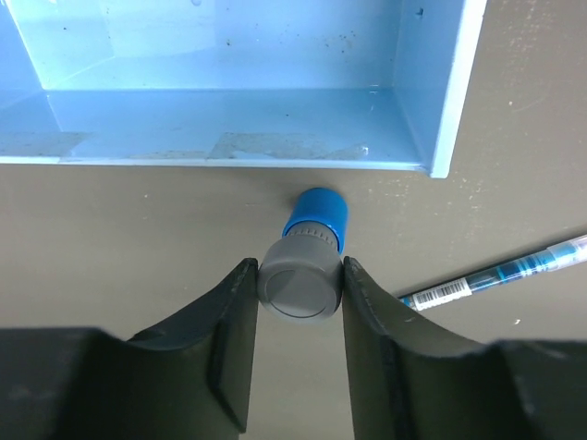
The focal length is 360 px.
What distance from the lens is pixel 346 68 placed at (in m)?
0.147

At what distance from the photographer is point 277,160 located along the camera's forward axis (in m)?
0.099

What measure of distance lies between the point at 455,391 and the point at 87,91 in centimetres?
18.3

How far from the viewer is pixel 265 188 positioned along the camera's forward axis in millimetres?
182

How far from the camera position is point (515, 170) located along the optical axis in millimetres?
163

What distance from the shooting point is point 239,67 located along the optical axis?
151 mm

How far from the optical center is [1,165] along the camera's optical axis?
0.192 metres

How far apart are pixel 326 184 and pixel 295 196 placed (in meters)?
0.017

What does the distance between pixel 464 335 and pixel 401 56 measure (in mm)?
173

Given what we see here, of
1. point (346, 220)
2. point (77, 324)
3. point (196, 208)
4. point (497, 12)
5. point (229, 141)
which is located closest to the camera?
point (229, 141)

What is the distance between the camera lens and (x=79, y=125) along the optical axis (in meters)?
0.128

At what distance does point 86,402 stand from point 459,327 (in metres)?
0.225

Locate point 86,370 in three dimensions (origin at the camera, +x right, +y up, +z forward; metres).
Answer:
(-0.021, -0.015, 0.036)

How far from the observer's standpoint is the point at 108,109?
0.466 ft

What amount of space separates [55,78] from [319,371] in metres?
0.231

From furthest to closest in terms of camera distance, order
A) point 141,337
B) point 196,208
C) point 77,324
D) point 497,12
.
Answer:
point 77,324 > point 196,208 > point 497,12 > point 141,337

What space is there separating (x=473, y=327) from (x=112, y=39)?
24.3 centimetres

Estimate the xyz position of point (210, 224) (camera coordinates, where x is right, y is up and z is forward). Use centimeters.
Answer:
(-4.5, -0.2, 19.7)

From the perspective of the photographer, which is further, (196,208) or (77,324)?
(77,324)

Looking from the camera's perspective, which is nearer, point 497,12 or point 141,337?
point 141,337

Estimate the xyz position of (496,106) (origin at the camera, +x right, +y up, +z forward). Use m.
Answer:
(0.086, 0.048, 0.150)

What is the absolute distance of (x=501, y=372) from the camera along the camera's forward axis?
34 millimetres
